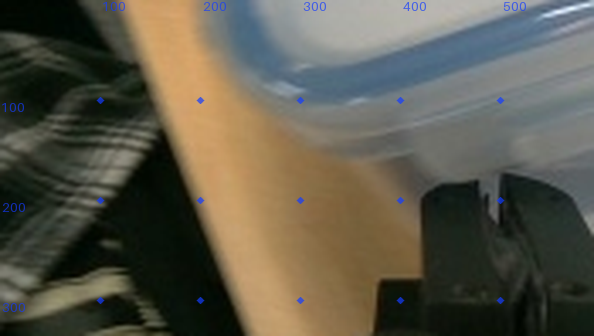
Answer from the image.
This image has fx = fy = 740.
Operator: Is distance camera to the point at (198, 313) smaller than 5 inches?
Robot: no
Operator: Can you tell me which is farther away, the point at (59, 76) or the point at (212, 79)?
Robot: The point at (59, 76).
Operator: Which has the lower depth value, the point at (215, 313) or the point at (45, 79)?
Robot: The closer one is the point at (215, 313).
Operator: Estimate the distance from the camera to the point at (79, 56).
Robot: I'd say 10.3 inches.
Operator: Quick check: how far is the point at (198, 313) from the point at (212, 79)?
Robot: Looks like 2.3 inches.
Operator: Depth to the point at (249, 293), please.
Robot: Looks like 6.5 inches.
